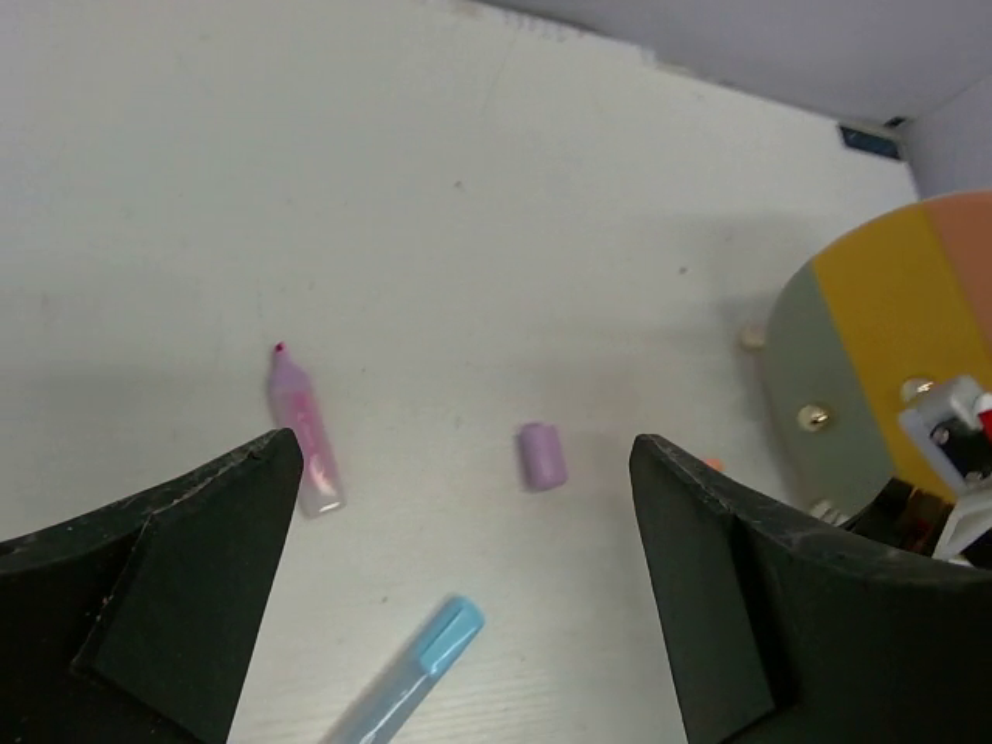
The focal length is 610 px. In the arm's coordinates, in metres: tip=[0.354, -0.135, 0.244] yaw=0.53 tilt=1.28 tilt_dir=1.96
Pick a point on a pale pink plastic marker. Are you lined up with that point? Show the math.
Pale pink plastic marker: at (290, 391)
Where the gripper would land if lowered straight down: (312, 537)
Offset right in the image ≈ -0.022 m
Offset up in the image ≈ 0.080 m
Image right, in the arm's axes = (cos(yaw), sin(yaw)) = (cos(0.53), sin(0.53)) = (0.863, 0.506)
Image up, in the arm's axes = (-sin(yaw), cos(yaw)) = (-0.506, 0.863)
Move = offset right × image right + offset up × image up = -0.022 × (0.863, 0.506) + 0.080 × (-0.506, 0.863) = (-0.059, 0.058) m
Target = tip + move = (0.354, -0.135) + (-0.059, 0.058) = (0.295, -0.077) m
Length of the move = √((-0.059)² + 0.058²) = 0.083 m
Lined up (within 0.02 m)? 0.083 ≥ 0.02, so no
